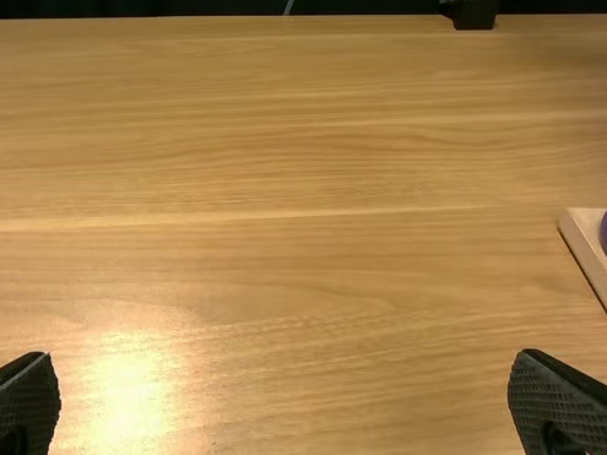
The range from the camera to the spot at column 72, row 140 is 36 centimetres.
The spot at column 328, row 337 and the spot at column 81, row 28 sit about 47 centimetres from each other.
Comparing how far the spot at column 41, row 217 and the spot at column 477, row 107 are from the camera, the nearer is the spot at column 41, row 217.
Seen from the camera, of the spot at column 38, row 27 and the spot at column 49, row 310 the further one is the spot at column 38, row 27.
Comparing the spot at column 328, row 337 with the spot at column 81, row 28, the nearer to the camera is the spot at column 328, row 337.
